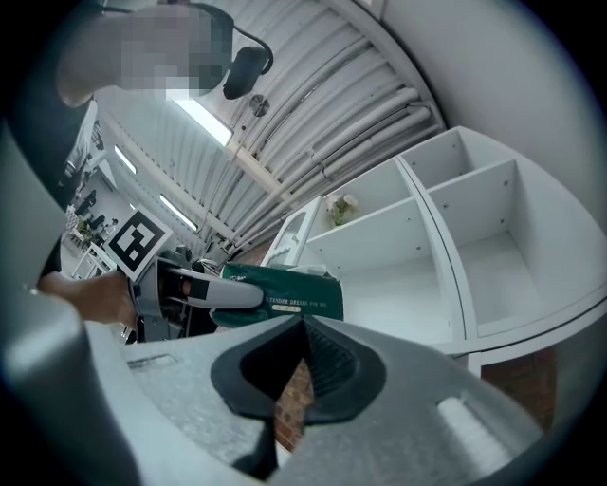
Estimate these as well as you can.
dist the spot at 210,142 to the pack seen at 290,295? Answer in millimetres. About 2705 mm
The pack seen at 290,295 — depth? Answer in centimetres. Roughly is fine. About 17 cm
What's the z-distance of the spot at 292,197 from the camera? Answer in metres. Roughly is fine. About 1.65 m
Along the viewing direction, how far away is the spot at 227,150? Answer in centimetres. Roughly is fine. About 152 cm
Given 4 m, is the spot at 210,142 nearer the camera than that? Yep
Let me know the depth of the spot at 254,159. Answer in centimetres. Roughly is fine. About 178 cm
